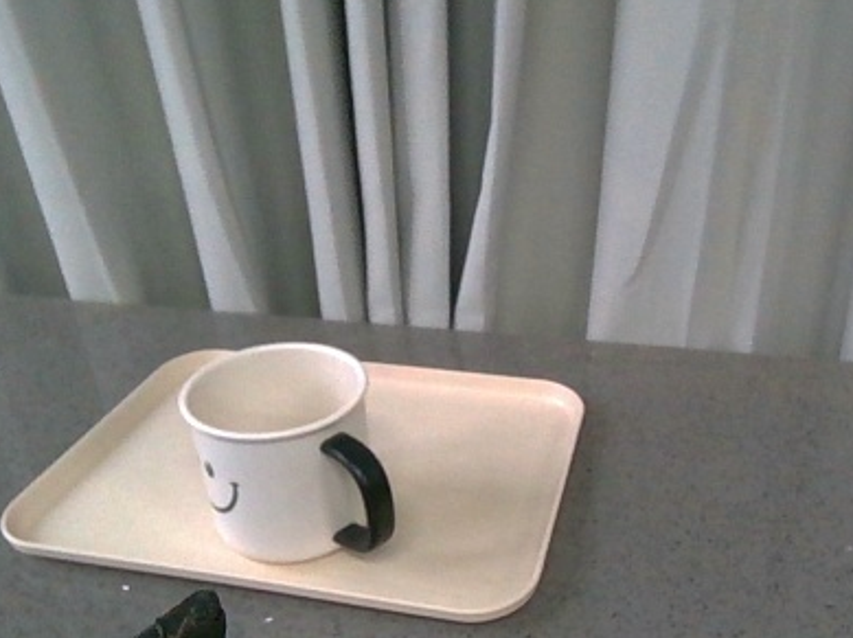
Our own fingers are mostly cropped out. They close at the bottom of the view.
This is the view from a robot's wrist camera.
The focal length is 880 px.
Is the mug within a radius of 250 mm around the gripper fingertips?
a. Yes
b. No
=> b
